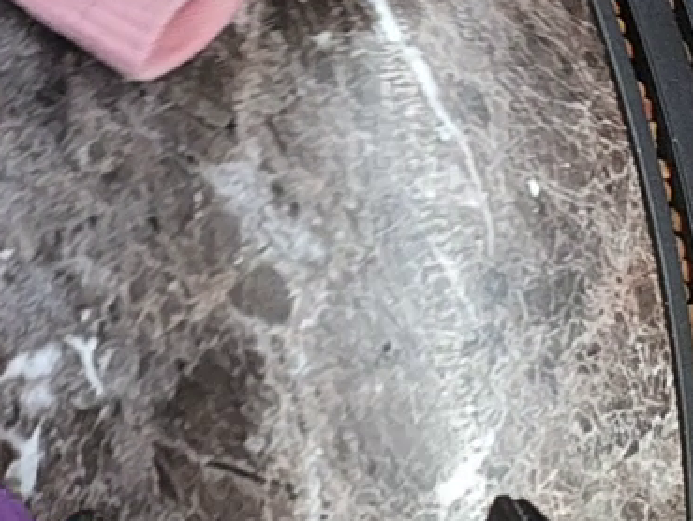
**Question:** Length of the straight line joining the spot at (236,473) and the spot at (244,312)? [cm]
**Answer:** 4.5

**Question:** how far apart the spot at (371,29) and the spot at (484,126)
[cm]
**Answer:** 4.5

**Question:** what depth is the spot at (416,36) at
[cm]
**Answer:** 18.9

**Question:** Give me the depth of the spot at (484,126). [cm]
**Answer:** 19.1

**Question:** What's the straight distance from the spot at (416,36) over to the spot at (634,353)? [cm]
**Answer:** 12.3

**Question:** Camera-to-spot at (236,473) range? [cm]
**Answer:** 16.8

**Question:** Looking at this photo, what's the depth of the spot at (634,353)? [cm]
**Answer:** 19.5

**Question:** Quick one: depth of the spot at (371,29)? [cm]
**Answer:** 18.6

